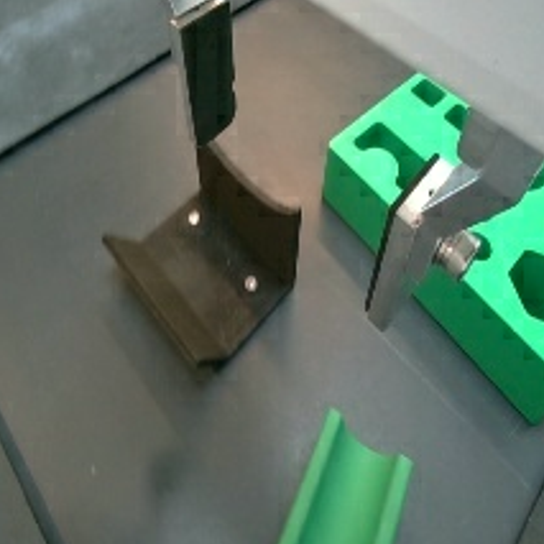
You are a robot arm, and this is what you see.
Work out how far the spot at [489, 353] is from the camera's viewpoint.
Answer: 11.8 inches
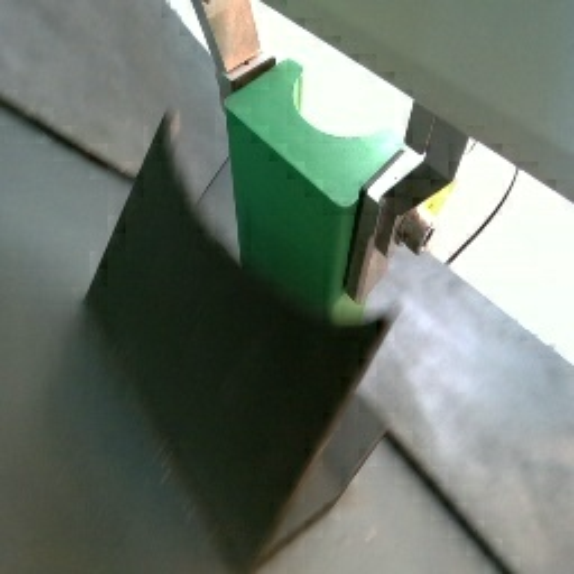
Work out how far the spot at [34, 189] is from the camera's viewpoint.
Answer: 8.4 inches
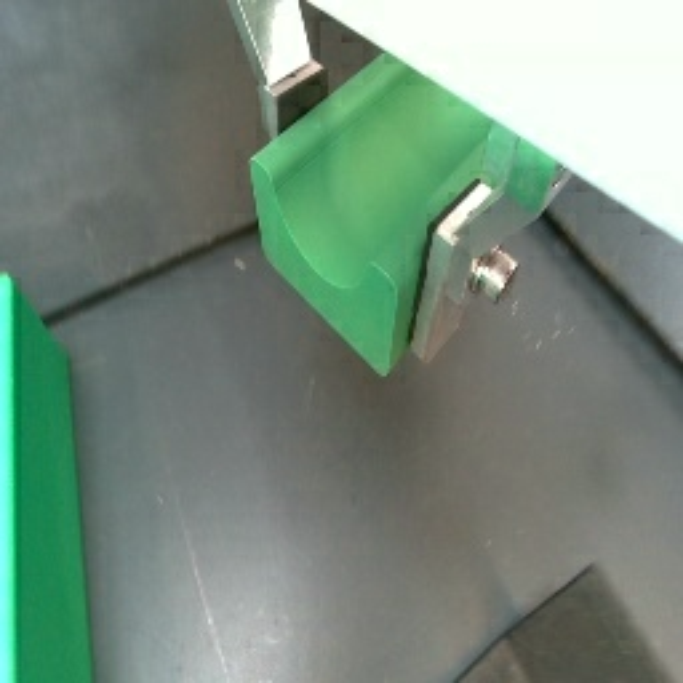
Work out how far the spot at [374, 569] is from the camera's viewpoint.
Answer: 7.0 inches
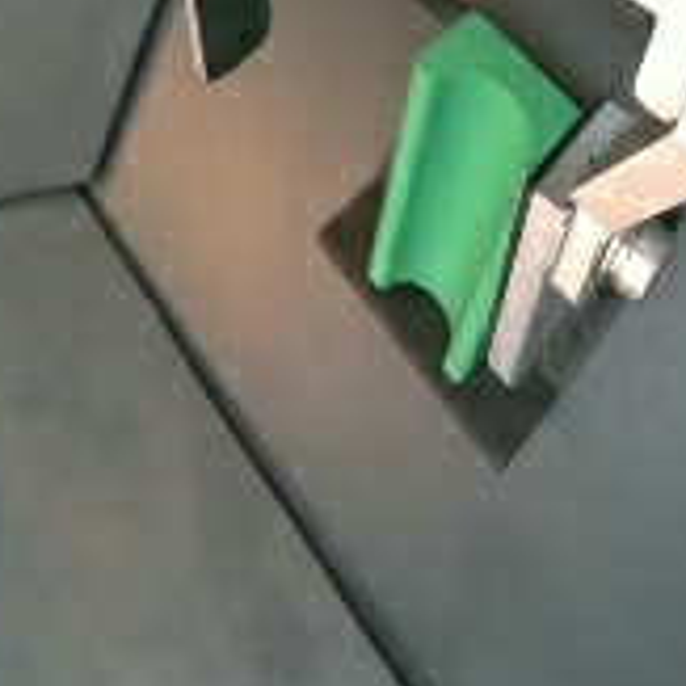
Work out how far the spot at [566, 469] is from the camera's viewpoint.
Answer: 12.2 inches
